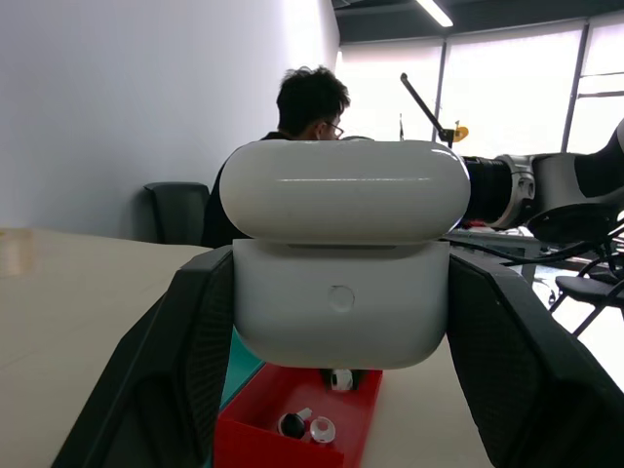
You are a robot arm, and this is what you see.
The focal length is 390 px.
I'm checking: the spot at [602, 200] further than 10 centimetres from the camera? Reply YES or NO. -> YES
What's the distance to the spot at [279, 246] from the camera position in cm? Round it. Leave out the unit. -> 9
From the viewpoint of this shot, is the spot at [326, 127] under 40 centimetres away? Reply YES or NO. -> NO
